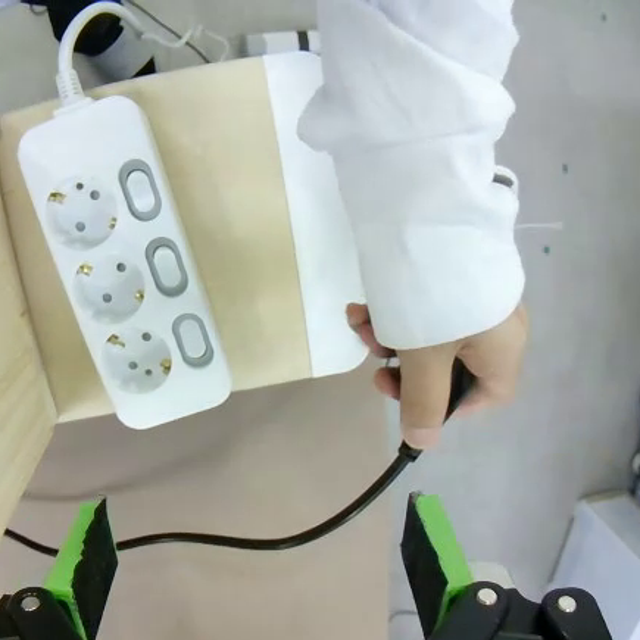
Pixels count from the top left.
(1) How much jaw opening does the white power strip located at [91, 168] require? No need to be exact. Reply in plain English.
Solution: The width of the white power strip located at [91, 168] is 70 mm.
